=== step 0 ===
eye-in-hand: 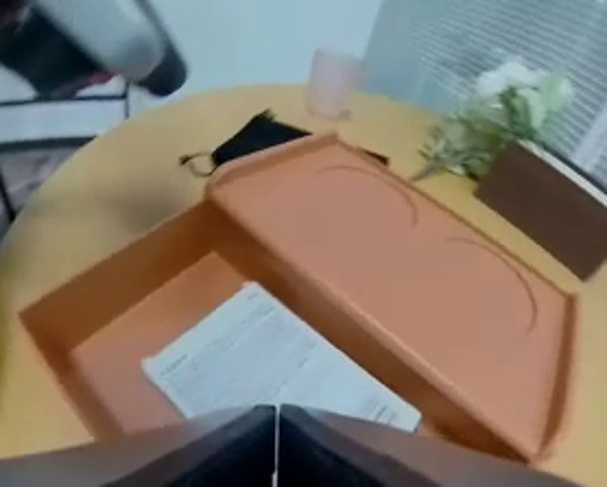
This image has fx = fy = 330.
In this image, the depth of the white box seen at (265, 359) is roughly 177 millimetres.
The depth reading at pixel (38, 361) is 158 millimetres.
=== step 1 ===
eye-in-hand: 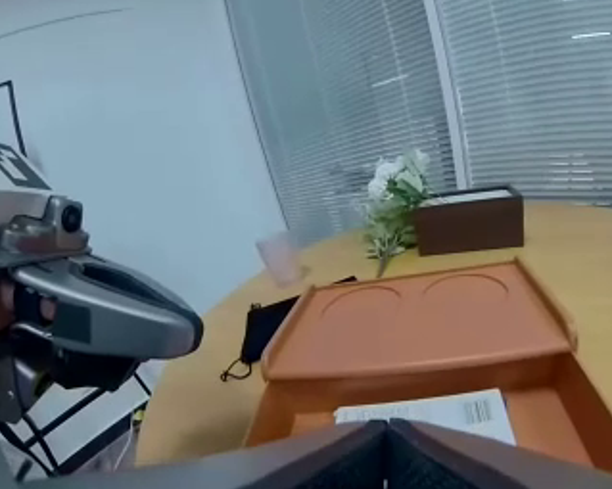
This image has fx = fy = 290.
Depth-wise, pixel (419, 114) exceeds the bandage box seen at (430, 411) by 698 millimetres.
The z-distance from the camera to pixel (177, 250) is 1531 millimetres.
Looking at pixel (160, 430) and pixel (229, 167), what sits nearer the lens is pixel (160, 430).
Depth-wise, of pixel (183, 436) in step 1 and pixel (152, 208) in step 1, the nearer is pixel (183, 436) in step 1.
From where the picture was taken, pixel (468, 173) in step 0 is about 490 millimetres away.
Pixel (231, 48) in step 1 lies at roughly 1533 millimetres from the camera.
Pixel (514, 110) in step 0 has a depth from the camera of 394 millimetres.
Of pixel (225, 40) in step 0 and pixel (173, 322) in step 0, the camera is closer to pixel (173, 322) in step 0.
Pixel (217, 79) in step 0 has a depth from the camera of 1415 millimetres.
